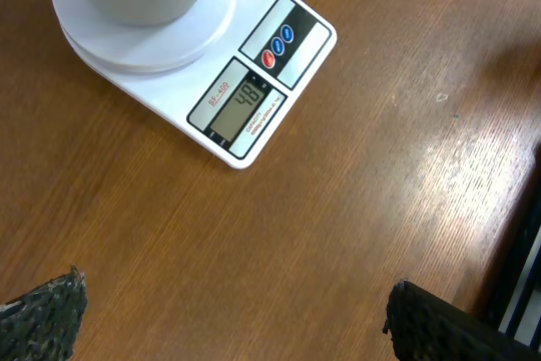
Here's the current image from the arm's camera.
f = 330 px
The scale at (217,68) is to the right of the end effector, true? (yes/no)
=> no
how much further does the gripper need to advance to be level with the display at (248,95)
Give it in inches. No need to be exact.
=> about 8 in
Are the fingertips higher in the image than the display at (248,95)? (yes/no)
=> no
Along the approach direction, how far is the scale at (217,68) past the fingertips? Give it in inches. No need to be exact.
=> about 8 in
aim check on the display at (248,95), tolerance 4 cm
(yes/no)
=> yes
